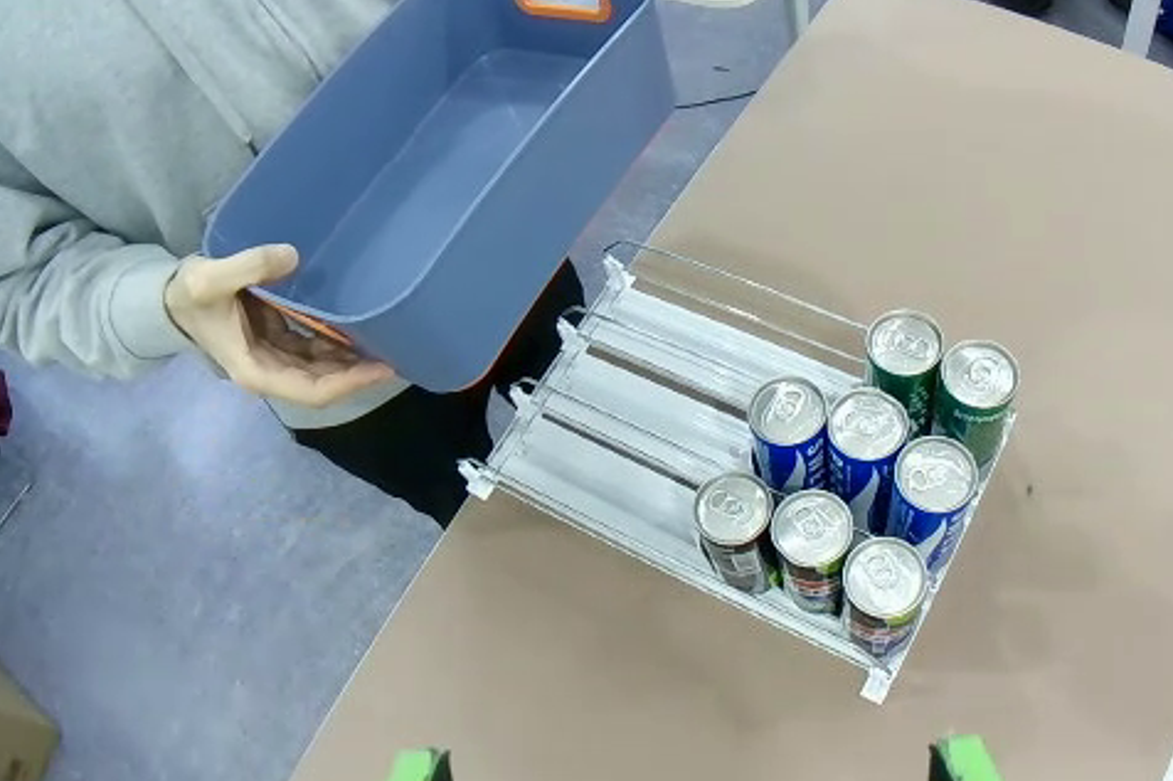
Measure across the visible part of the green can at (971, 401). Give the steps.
Real size ≈ 4.9 cm
Edge pixels: (938, 391), (1009, 413)
Size in pixels = √((1009 − 938)² + (413 − 391)²) = 74 px
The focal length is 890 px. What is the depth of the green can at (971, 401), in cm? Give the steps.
Depth = focal length × real size / size in pixels = 890 × 4.9 / 74 = 58.9 cm
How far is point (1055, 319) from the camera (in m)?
0.72
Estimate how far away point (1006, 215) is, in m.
0.77
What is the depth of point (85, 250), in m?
0.49
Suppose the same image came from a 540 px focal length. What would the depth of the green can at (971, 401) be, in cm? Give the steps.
Depth = focal length × real size / size in pixels = 540 × 4.9 / 74 = 35.8 cm
